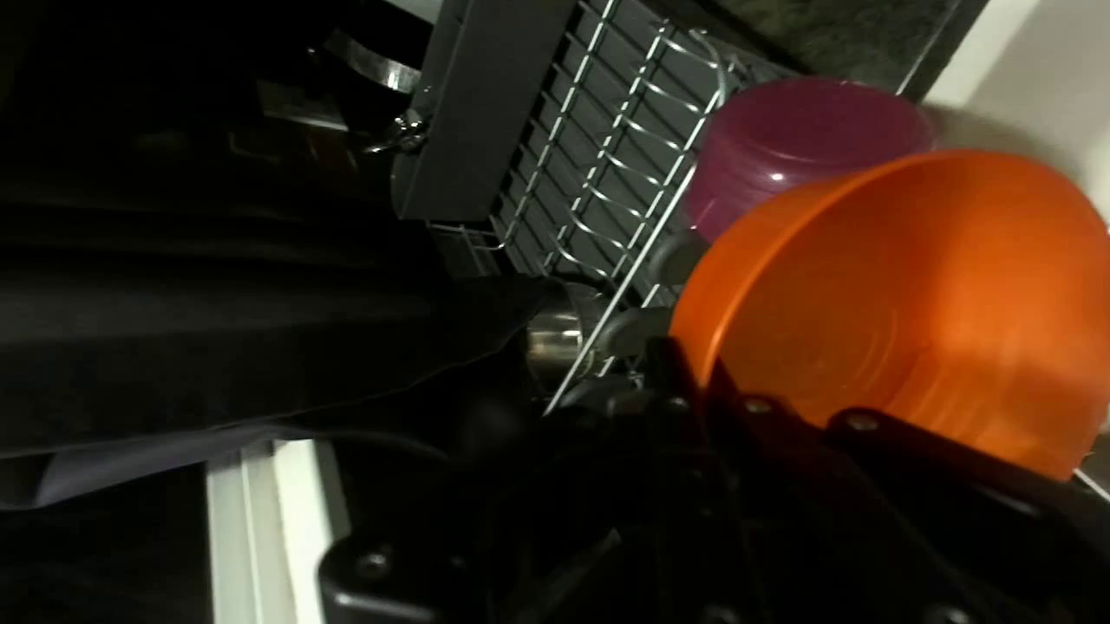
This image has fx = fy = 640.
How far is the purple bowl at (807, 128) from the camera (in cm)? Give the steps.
Physical span: about 10.4 cm
Opposite edges: (691, 181), (894, 96)
Span in the image = sqrt((894 - 691)^2 + (181 - 96)^2) = 220 px
Distance from the camera = focal length * physical span / span in the image = 640 * 10.4 / 220 = 30.3 cm
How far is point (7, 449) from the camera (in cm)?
38.3
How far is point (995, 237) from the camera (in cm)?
17.7
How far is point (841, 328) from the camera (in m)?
0.209
